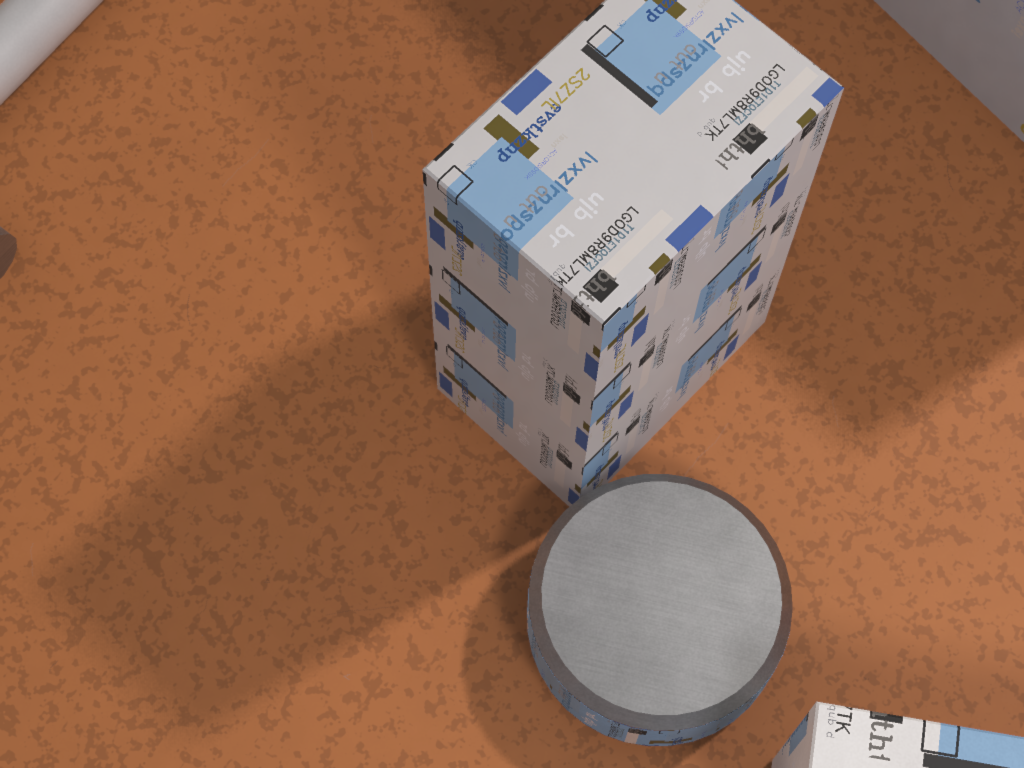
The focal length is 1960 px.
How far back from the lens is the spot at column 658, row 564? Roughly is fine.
63 cm

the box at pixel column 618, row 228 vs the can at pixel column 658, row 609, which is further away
the can

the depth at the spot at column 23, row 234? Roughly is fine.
71 cm

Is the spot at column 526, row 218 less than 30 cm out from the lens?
no

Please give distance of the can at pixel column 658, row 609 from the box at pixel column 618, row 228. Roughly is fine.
15 cm

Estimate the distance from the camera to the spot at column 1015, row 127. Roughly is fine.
72 cm

